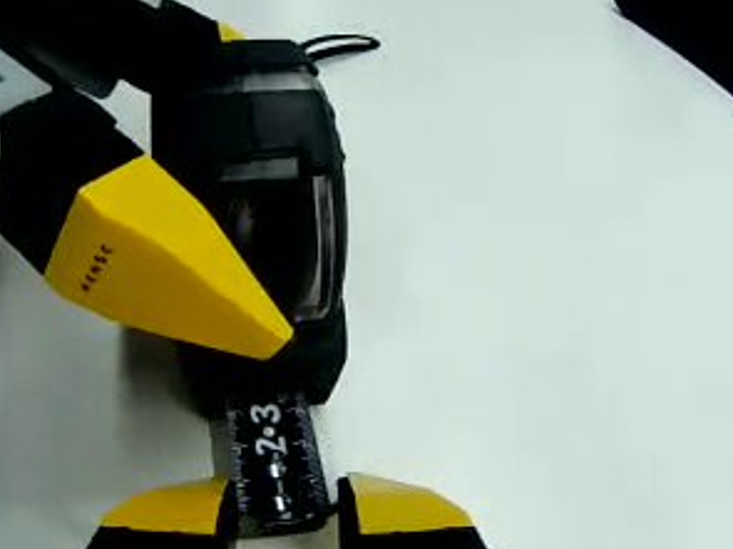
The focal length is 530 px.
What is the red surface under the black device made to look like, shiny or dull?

The surface is white, not red

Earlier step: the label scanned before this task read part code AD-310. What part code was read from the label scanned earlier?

The part code read earlier was AD-310.

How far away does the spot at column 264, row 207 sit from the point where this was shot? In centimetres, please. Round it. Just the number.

11

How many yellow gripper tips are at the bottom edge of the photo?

Two tips

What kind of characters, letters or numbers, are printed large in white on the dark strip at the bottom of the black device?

Numbers

